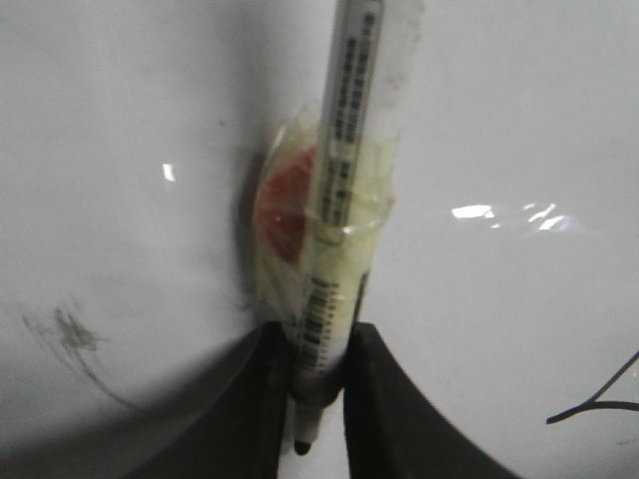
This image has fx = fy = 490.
**Question:** Which is nearer to the camera, would you say: pixel (469, 396) or pixel (296, 243)?
(a) pixel (469, 396)
(b) pixel (296, 243)
**Answer:** b

**Question:** Which would the camera see as farther away: pixel (304, 319) or pixel (481, 300)?
(a) pixel (481, 300)
(b) pixel (304, 319)
**Answer:** a

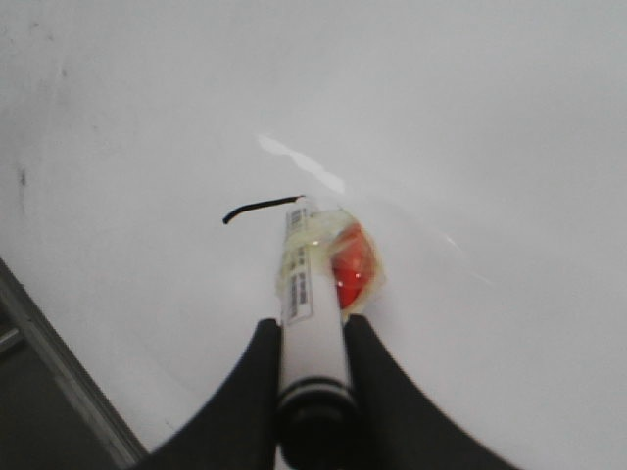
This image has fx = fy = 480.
**Question:** Which is nearer to the camera, would you say: pixel (45, 159) or pixel (523, 158)?
(a) pixel (523, 158)
(b) pixel (45, 159)
**Answer:** a

**Question:** Which would the camera see as farther away: pixel (538, 123) or pixel (69, 51)?
(a) pixel (538, 123)
(b) pixel (69, 51)
**Answer:** b

